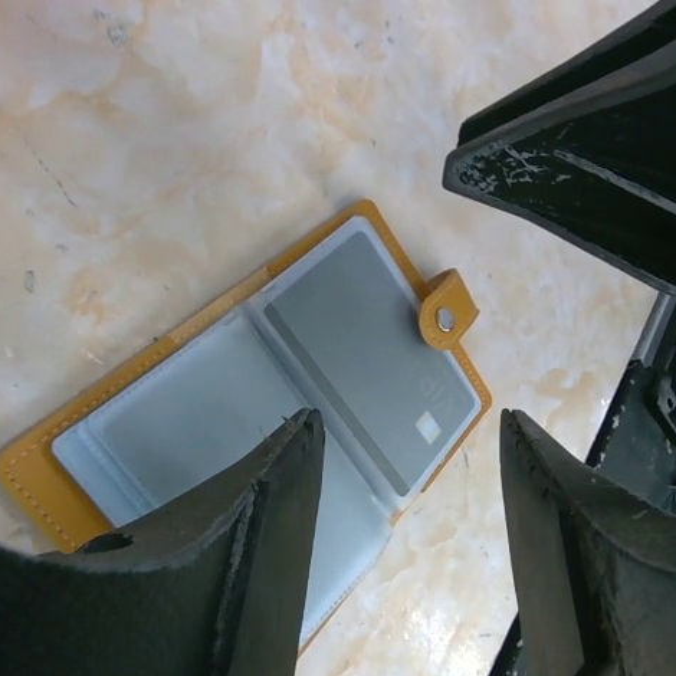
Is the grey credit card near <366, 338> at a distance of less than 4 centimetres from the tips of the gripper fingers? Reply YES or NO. NO
